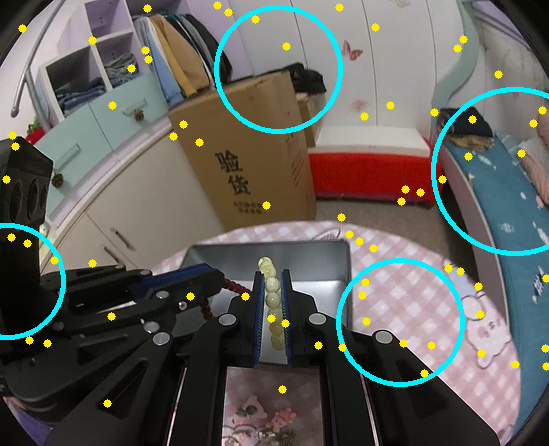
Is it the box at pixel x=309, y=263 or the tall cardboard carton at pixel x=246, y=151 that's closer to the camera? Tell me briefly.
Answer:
The box is nearer.
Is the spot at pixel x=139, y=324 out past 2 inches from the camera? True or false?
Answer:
true
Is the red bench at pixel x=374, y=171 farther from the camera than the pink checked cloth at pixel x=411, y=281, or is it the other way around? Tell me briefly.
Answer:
The farther one is the red bench.
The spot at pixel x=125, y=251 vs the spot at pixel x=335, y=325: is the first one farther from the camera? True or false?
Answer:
true
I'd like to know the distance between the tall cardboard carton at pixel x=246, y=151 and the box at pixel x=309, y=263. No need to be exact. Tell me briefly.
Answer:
The distance is about 26 inches.
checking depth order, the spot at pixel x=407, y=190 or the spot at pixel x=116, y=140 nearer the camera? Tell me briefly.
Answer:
The nearer one is the spot at pixel x=116, y=140.
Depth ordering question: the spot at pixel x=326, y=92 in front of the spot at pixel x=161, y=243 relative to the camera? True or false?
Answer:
false
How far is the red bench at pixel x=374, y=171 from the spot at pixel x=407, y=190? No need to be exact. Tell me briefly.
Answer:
Estimated: 9 inches.
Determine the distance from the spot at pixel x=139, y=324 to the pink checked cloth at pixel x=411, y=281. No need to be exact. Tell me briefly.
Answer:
It's about 9 inches.
